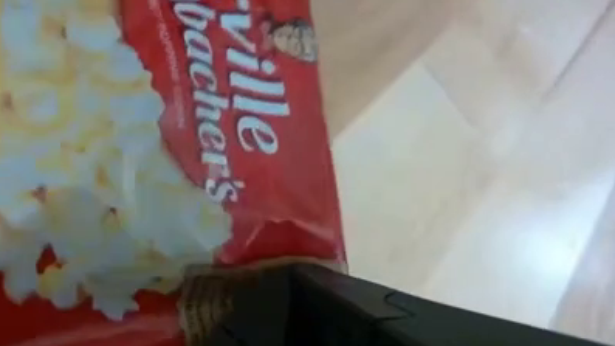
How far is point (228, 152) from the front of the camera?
0.314ft

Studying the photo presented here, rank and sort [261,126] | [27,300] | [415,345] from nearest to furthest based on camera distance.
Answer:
[415,345] → [27,300] → [261,126]

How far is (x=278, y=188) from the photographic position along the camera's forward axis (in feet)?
0.330

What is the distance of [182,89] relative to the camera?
9.3cm

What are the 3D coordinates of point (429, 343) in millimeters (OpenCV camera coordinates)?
(13, 18, 55)

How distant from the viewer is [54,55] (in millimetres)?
83

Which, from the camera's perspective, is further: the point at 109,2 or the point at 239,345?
the point at 109,2

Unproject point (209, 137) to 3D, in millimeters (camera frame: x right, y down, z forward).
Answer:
(-19, -7, 94)

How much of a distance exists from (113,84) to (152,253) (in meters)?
0.031

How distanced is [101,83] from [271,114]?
0.035 metres

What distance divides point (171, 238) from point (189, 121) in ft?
0.072

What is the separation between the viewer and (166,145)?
0.292ft

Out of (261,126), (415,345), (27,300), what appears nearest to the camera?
(415,345)

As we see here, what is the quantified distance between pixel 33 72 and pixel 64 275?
0.115ft

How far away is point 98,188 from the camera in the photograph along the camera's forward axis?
0.267ft

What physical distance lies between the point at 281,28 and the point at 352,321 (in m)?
0.068

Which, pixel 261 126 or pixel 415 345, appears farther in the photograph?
pixel 261 126

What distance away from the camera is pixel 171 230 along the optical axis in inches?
3.42

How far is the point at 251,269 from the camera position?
0.096 m

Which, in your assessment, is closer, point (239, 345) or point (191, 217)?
point (239, 345)

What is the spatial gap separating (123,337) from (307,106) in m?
0.060

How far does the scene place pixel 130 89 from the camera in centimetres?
8.8

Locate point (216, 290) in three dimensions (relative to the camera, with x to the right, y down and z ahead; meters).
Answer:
(-0.017, 0.022, 0.092)
